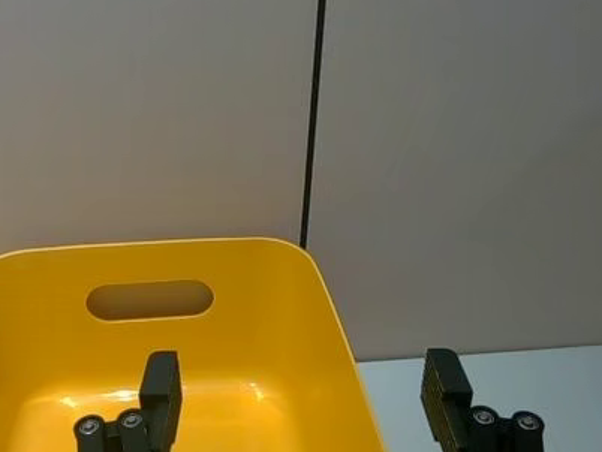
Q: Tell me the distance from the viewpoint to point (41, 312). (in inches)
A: 14.1in
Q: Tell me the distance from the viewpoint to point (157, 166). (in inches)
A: 13.1in
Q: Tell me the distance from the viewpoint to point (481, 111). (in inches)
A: 13.7in
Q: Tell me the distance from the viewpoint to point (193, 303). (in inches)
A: 15.4in
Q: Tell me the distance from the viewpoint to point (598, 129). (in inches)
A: 14.4in
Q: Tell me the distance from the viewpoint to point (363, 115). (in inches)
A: 13.2in
